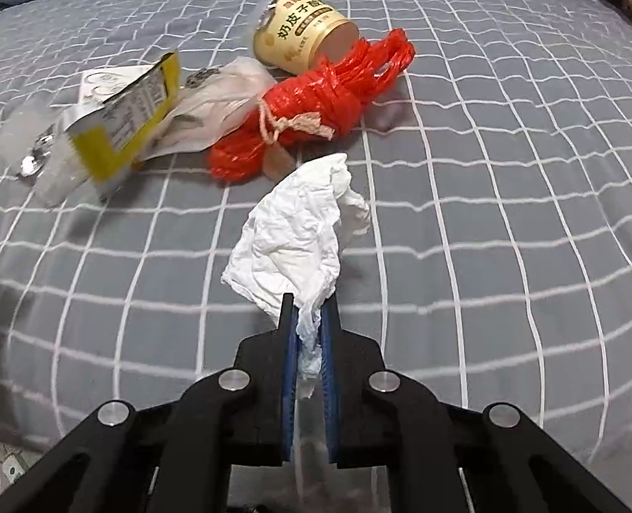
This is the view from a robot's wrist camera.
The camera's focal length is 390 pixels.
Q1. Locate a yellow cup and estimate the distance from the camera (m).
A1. column 303, row 27, 0.269 m

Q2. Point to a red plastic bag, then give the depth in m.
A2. column 316, row 105, 0.240 m

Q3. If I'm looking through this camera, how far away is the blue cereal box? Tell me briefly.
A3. I can't see the blue cereal box here.

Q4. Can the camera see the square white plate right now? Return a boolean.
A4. False

